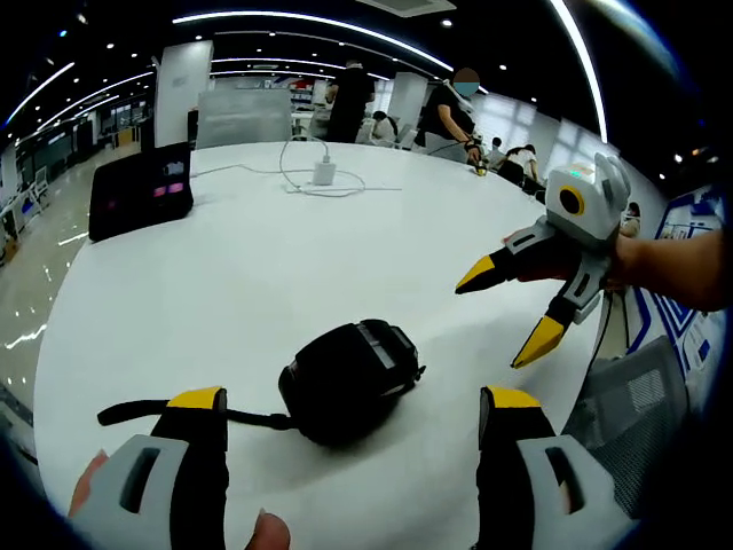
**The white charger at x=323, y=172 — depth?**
48.6cm.

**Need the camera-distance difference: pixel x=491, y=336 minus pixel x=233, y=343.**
6.5cm.

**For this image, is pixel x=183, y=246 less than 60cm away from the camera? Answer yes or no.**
Yes.

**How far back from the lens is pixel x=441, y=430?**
16.6cm.

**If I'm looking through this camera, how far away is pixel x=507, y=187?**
126.4cm.

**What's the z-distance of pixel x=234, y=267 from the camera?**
26.7cm.

